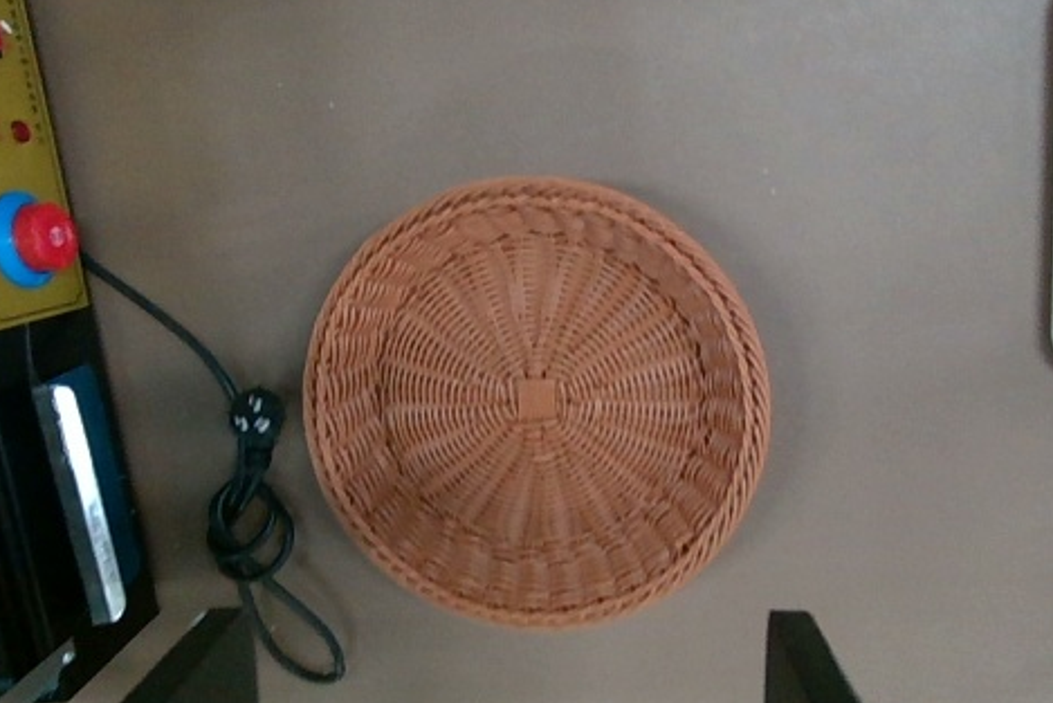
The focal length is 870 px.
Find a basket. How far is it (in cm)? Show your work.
Position in the image: (539, 396)
Edges: (304, 402), (768, 402)
Size in the image = 768 − 304 = 464 px
True size ≈ 29.1 cm
Depth = focal length × true size / size in the image = 870 × 29.1 / 464 = 54.6 cm
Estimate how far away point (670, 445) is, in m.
0.589
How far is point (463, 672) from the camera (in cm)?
64.7
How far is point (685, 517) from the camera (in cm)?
57.5
